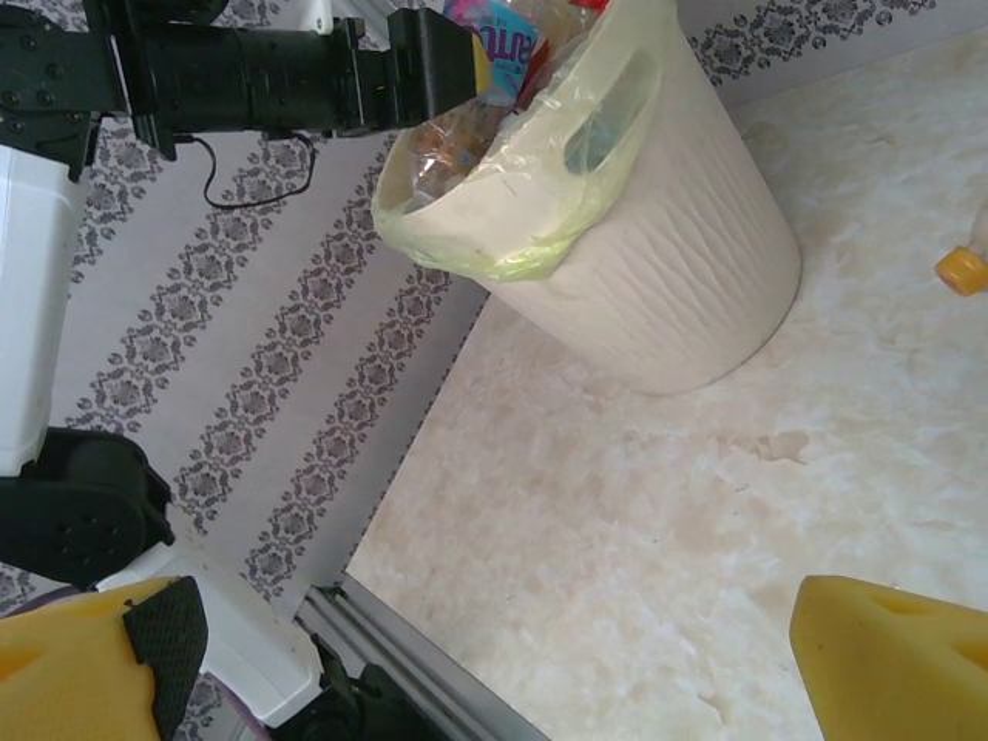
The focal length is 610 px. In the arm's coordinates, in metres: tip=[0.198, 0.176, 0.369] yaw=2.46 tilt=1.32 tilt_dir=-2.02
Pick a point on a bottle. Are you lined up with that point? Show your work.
Bottle: at (962, 269)
Where the gripper would land if it went straight down: below the picture
Gap right in the picture ≈ 0.132 m
Gap up in the picture ≈ 0.287 m
Picture right, in the arm's axes = (cos(yaw), sin(yaw)) = (cos(2.46), sin(2.46)) = (-0.777, 0.630)
Picture up, in the arm's axes = (-sin(yaw), cos(yaw)) = (-0.630, -0.777)
Move = gap right × picture right + gap up × picture up = 0.132 × (-0.777, 0.630) + 0.287 × (-0.630, -0.777) = (-0.283, -0.140) m
Goal = tip + move = (0.198, 0.176) + (-0.283, -0.140) = (-0.085, 0.036) m
Distance to move = √((-0.283)² + (-0.140)²) = 0.316 m
Lined up (within 0.02 m)? 0.316 ≥ 0.02, so no
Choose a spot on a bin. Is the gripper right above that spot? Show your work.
Bin: at (667, 281)
Where the gripper would land if it went straight down: below the picture
Gap right in the picture ≈ -0.027 m
Gap up in the picture ≈ 0.325 m
Picture right, in the arm's axes = (cos(yaw), sin(yaw)) = (cos(2.46), sin(2.46)) = (-0.777, 0.630)
Picture up, in the arm's axes = (-sin(yaw), cos(yaw)) = (-0.630, -0.777)
Move = gap right × picture right + gap up × picture up = -0.027 × (-0.777, 0.630) + 0.325 × (-0.630, -0.777) = (-0.184, -0.270) m
Goal = tip + move = (0.198, 0.176) + (-0.184, -0.270) = (0.014, -0.094) m
Distance to move = √((-0.184)² + (-0.270)²) = 0.327 m
Lined up (within 0.02 m)? 0.327 ≥ 0.02, so no
